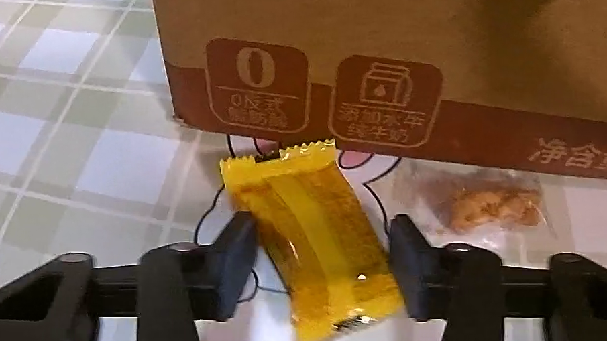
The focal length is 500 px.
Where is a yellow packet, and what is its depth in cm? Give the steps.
Location: (315, 232)
Opposite edges: (269, 254), (363, 211)
Size in pixels = √((363 − 269)² + (254 − 211)²) = 103 px
Real size ≈ 3.3 cm
Depth = focal length × real size / size in pixels = 500 × 3.3 / 103 = 16.0 cm
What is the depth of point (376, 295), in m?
0.14
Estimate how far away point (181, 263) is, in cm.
9.7
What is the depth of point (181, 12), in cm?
15.1
